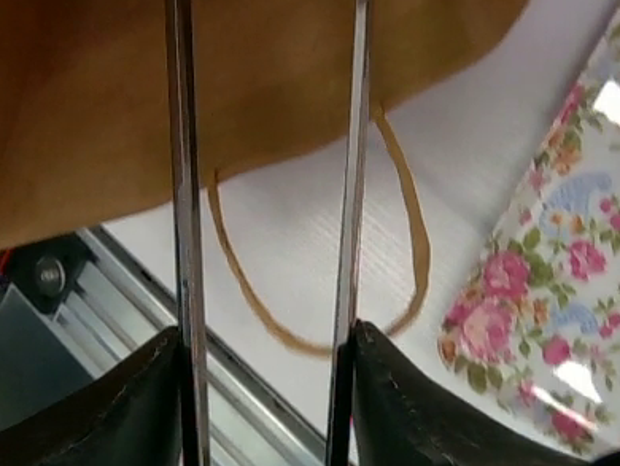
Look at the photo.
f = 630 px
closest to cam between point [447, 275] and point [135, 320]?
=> Point [447, 275].
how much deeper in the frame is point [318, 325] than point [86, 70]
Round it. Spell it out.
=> Six centimetres.
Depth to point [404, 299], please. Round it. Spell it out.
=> Thirty-six centimetres.
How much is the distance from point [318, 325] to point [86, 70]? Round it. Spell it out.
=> Nineteen centimetres.
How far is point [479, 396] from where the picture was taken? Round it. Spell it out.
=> Thirty-four centimetres.
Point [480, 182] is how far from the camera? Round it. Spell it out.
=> Thirty-four centimetres.
